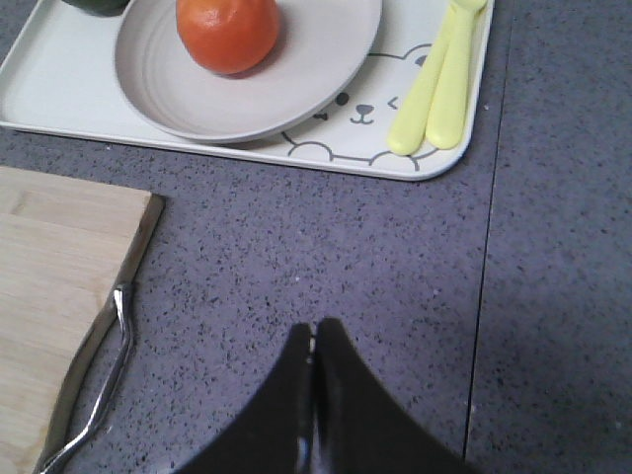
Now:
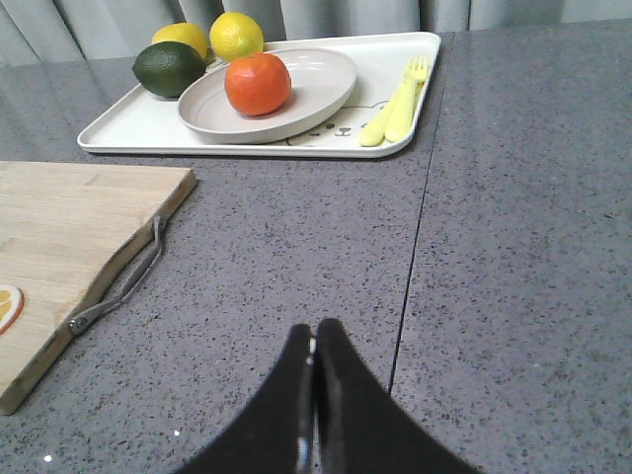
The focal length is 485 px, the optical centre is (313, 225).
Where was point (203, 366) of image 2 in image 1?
out of view
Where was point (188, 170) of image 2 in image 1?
[147, 195]
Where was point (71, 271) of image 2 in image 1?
[22, 389]
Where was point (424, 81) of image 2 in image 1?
[484, 6]
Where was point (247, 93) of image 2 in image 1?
[214, 50]
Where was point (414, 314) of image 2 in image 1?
out of view
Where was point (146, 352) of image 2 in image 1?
out of view
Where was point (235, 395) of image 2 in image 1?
out of view
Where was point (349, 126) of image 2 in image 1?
[370, 102]
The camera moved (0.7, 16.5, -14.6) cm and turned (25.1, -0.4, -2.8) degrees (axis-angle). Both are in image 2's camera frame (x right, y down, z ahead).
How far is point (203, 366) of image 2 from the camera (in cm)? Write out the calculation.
Same point in image 1: out of view, so can't triangulate
Depth ≈ 30.0 cm
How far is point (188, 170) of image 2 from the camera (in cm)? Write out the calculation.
Same point in image 1: (147, 195)
Lens distortion: small
Without the rotation = (147, 195) rotated by (-25.1, 0.4, 2.8) degrees = (136, 407)
Disparity in y = 407 - 170 = 237 px
Pixels from centre = 407 - 225 = 182 px
Depth = (focal length * move down - pixels from centre * move ahead) / disparity = (485 * 16.5 - 182 * (-14.6)) / 237 = (8002.5 - (-2657.2)) / 237 = 10659.7 / 237 = 45.0 cm
